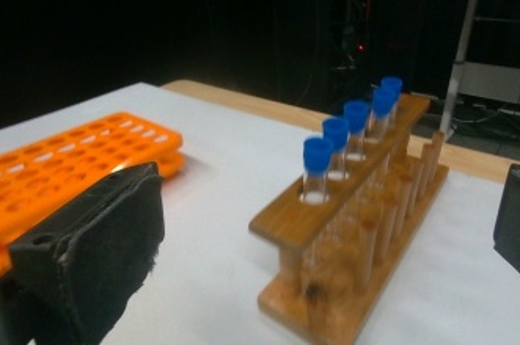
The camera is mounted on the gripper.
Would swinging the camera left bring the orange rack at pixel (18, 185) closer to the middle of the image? Yes.
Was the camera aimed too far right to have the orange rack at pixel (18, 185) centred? Yes.
